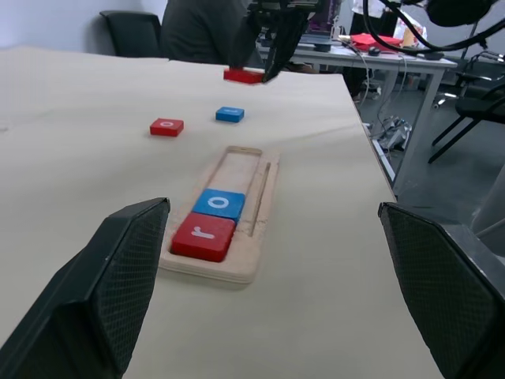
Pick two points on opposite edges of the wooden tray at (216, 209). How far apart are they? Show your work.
Physical size ≈ 5.7 cm
Endpoints: (185, 203), (266, 221)
Size in the image = √((266 − 185)² + (221 − 203)²) = 83 px
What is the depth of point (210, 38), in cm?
101.9
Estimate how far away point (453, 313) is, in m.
0.07
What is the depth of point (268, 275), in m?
0.17
